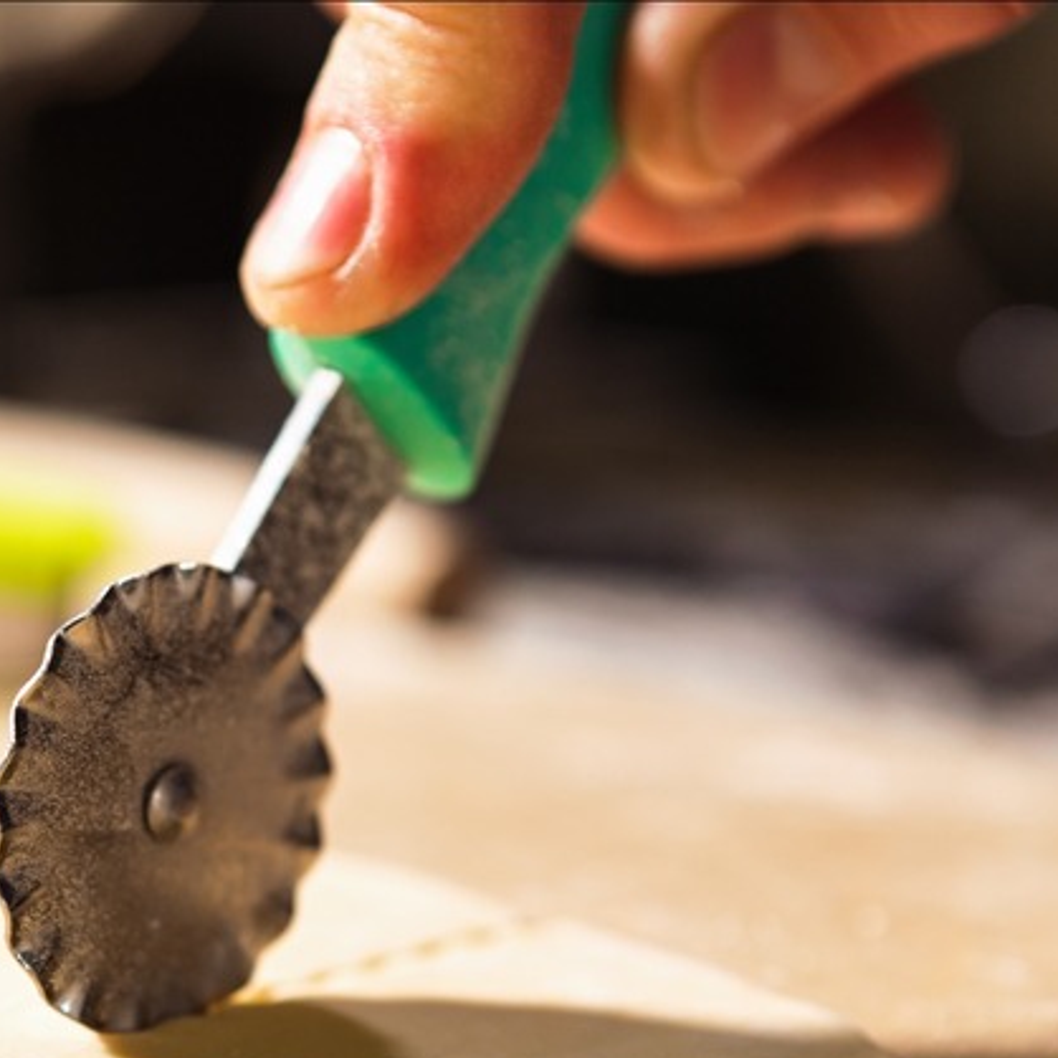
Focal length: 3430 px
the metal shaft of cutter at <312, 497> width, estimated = 1 centimeter
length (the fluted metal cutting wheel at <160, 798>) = 4 centimeters
